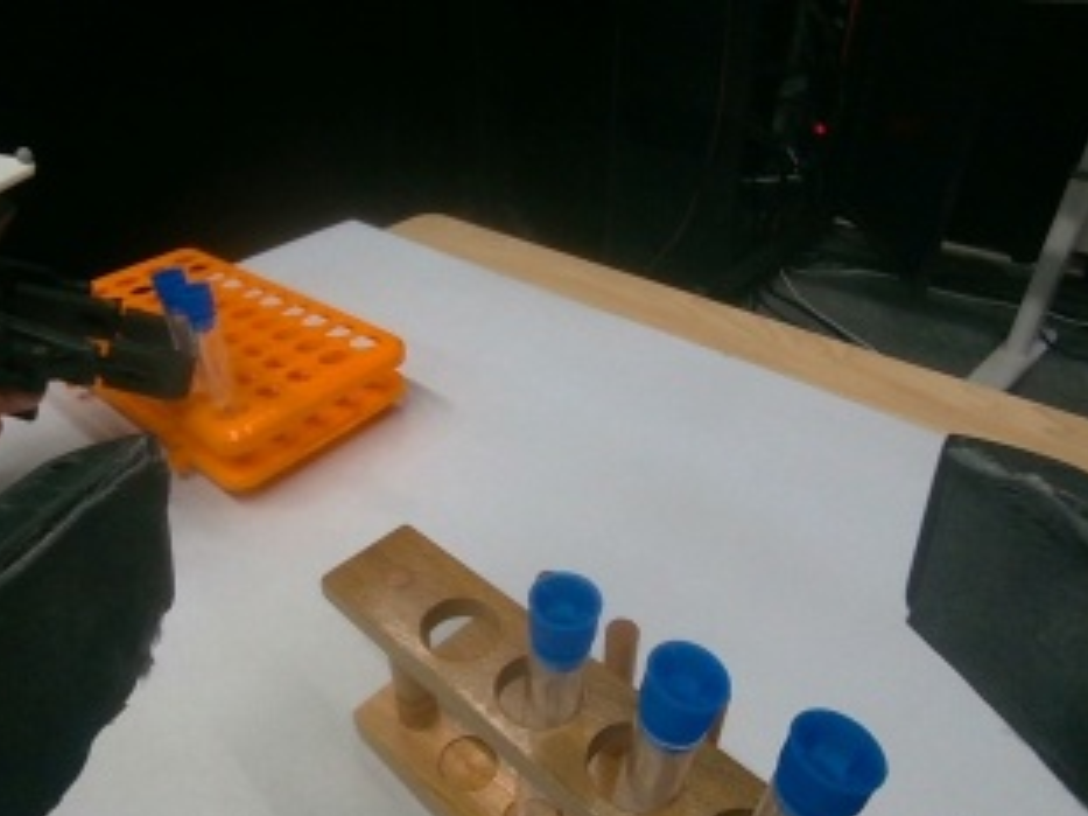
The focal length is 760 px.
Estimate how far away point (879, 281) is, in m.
1.893
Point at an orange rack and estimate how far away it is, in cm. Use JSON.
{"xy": [316, 358], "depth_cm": 42.1}
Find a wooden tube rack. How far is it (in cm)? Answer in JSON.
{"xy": [460, 765], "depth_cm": 25.5}
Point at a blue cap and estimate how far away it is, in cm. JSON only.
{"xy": [687, 681], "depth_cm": 15.4}
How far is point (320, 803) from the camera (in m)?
0.262
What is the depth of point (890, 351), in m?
1.638
